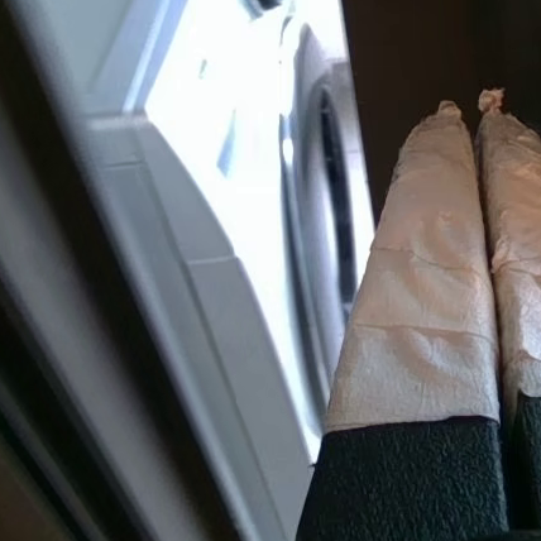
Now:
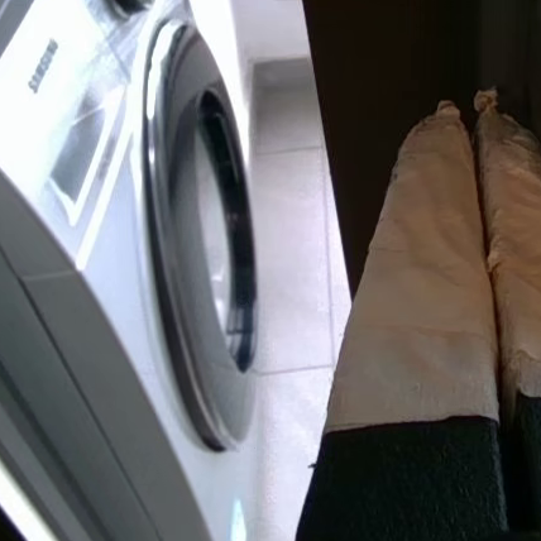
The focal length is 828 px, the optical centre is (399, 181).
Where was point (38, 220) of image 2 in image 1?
[207, 206]
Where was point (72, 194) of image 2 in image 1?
[232, 182]
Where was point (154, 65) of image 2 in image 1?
[285, 60]
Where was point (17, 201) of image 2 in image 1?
[190, 187]
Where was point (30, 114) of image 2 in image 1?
[199, 104]
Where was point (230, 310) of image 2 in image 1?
[339, 302]
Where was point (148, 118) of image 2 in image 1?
[284, 110]
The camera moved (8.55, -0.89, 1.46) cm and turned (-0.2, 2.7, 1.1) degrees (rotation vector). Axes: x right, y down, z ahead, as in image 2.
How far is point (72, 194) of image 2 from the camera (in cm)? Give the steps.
Same point in image 1: (232, 182)
Lens distortion: small
Without the rotation = (232, 182) rotated by (0.2, -2.7, -1.1) degrees = (191, 183)
Disparity in x = 191 - 72 = 119 px
Pixels from centre = 191 - 399 = -208 px
Depth = (focal length · move right - pixels from centre · move ahead) / disparity = (828 · 8.55 - (-208) · 1.46) / 119 = (7079.4 - (-303.68)) / 119 = 7383.08 / 119 = 62.0 cm
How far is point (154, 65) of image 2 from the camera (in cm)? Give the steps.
Same point in image 1: (285, 60)
Lens distortion: small
Without the rotation = (285, 60) rotated by (0.2, -2.7, -1.1) degrees = (243, 59)
Disparity in x = 243 - 154 = 89 px
Pixels from centre = 243 - 399 = -156 px
Depth = (focal length · move right - pixels from centre · move ahead) / disparity = (828 · 8.55 - (-156) · 1.46) / 89 = (7079.4 - (-227.76)) / 89 = 7307.16 / 89 = 82.1 cm
